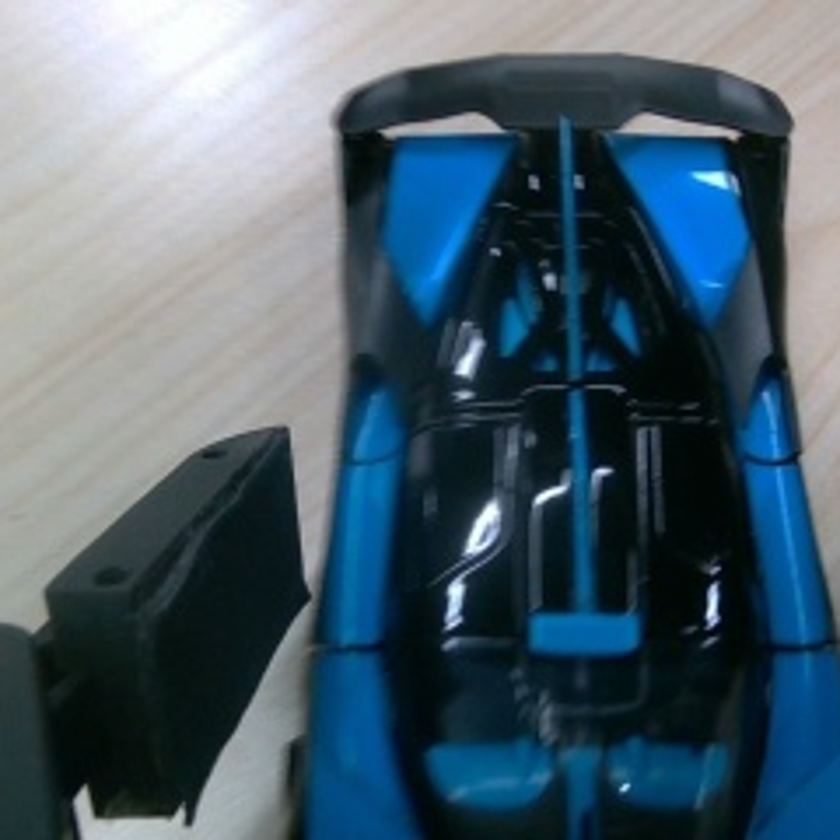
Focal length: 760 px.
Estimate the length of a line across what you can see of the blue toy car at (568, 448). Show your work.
True size ≈ 5.3 cm
Edges: (341, 448), (796, 448)
Size in the image = 796 − 341 = 455 px
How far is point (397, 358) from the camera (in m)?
0.090
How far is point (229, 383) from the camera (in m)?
0.134
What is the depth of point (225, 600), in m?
0.077
